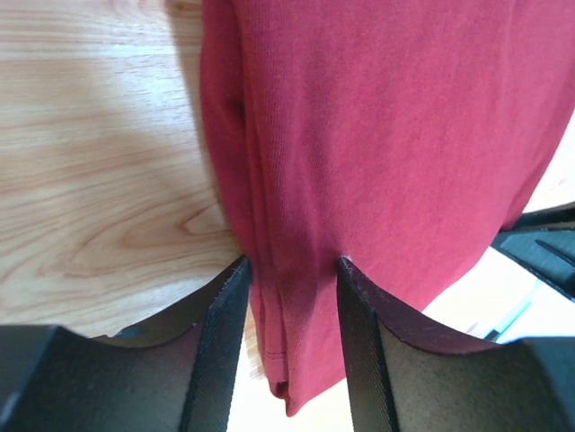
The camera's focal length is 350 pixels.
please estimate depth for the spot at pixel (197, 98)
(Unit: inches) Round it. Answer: About 4 inches from the camera.
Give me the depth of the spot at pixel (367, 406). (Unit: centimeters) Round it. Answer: Approximately 9 centimeters.
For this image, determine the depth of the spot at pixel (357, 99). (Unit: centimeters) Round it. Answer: I'd estimate 14 centimeters.
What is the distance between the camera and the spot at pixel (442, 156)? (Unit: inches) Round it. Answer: Its depth is about 7 inches.
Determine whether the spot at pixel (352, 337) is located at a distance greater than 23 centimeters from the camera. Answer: nope
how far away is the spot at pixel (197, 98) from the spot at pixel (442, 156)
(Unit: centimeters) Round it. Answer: Approximately 14 centimeters.
